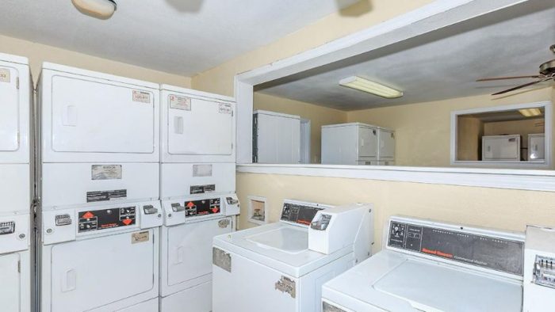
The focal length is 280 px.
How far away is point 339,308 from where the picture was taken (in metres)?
1.14

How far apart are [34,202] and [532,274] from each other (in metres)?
2.54

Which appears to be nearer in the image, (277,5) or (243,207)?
(277,5)

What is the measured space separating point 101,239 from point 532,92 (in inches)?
218

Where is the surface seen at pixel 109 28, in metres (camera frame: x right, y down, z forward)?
(-1.40, -1.05, 2.35)

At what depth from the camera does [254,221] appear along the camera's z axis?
2.71 m

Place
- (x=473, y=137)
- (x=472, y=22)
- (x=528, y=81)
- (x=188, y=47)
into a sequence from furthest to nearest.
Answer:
1. (x=473, y=137)
2. (x=528, y=81)
3. (x=188, y=47)
4. (x=472, y=22)

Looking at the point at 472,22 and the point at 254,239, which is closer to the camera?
the point at 254,239

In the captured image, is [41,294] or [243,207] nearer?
[41,294]

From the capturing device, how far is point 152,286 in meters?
2.15

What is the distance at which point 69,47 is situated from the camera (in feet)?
9.06

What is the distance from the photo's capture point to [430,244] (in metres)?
1.43

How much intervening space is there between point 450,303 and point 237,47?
2.49 m

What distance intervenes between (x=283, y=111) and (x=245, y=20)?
8.76 feet

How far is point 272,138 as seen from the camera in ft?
11.1

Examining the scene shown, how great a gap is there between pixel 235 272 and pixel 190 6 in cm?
180

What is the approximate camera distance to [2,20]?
7.30 feet

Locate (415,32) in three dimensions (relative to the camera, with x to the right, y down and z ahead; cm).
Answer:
(83, -75, 170)

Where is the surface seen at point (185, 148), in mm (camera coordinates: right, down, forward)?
(-745, -61, 2307)

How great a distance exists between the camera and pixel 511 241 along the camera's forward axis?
1.24 meters

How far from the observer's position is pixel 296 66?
2383 millimetres

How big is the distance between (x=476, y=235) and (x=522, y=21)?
1.84m

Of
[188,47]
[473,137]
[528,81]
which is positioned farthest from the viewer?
[473,137]
